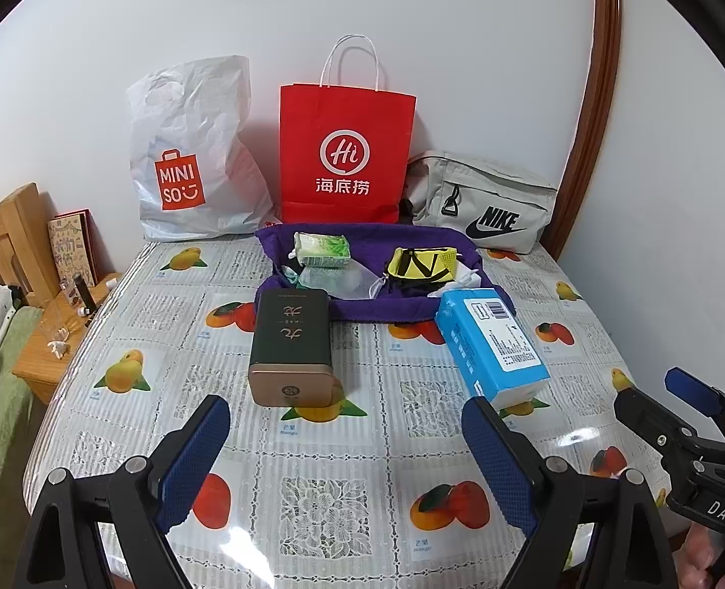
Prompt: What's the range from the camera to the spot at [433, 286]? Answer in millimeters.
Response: 452mm.

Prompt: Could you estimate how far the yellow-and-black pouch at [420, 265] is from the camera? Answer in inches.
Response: 18.3in.

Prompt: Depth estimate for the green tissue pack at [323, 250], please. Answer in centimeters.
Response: 42.1cm.

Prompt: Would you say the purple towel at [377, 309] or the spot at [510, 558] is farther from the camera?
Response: The purple towel at [377, 309].

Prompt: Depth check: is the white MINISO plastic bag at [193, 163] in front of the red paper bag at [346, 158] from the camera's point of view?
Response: Yep.

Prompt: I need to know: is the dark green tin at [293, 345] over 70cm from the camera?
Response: Nope.

